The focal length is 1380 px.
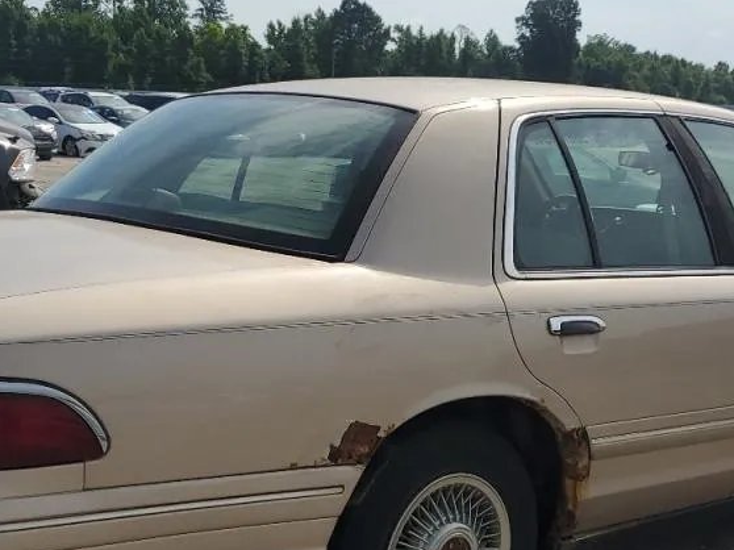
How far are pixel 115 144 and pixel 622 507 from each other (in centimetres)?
197

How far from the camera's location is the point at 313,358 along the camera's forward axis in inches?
125

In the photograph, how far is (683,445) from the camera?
13.4ft

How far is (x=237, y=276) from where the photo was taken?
3205 mm

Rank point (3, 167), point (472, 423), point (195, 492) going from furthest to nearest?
point (3, 167), point (472, 423), point (195, 492)

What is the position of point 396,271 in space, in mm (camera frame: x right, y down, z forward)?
(74, -7, 3439)

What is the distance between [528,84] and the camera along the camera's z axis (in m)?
4.47

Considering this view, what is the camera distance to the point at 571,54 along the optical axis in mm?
77510

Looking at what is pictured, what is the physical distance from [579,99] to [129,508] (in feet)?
6.63

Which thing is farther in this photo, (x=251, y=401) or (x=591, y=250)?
(x=591, y=250)

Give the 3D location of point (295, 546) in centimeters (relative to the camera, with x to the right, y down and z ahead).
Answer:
(-17, 64, 320)

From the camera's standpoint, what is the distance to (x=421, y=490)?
3.44m

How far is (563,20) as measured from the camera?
7736 cm

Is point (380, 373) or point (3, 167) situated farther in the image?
point (3, 167)

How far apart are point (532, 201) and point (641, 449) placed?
790 millimetres

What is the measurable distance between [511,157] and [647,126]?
73 centimetres

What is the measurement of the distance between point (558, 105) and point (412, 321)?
106 centimetres

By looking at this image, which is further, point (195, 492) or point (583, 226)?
point (583, 226)

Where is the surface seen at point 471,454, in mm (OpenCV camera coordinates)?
(271, 465, 3549)

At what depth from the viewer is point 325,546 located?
327 cm

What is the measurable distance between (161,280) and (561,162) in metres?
1.39

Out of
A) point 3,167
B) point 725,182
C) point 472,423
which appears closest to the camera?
point 472,423

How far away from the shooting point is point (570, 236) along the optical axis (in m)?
3.93
